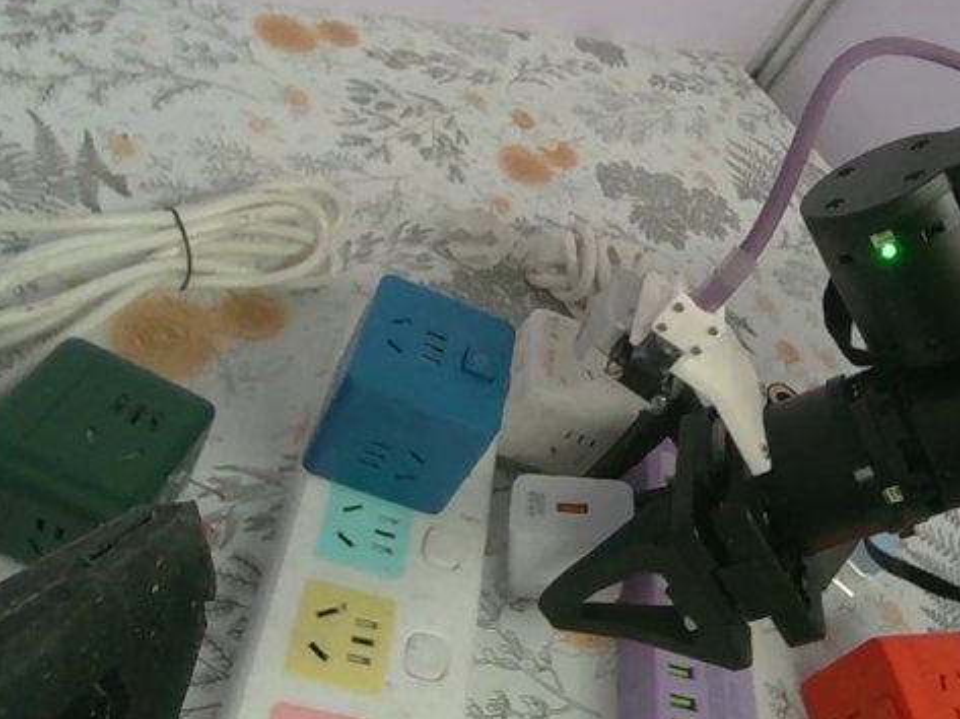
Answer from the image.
Suppose the white charger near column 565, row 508 is rotated so it points at the blue cube near column 410, row 421. Does it then point left or right in the camera's view?
Options: left | right
Answer: left
Suppose the green cube near column 82, row 451 moved straight down the image without any sideways drift. Would it end up in the right half of the frame?
Options: yes | no
Answer: no
Panning a tight window horizontally from the green cube near column 82, row 451 toward the white charger: is that a pan to the right or left?
Options: right | left
Answer: right
